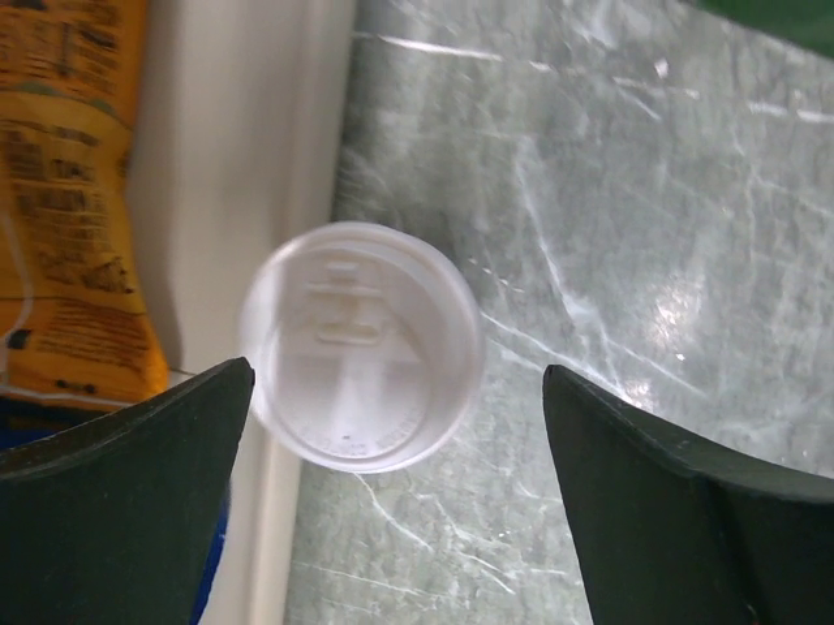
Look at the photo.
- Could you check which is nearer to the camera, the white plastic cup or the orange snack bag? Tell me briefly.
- Closer: the white plastic cup
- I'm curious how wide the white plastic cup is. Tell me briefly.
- Probably around 8.3 centimeters.
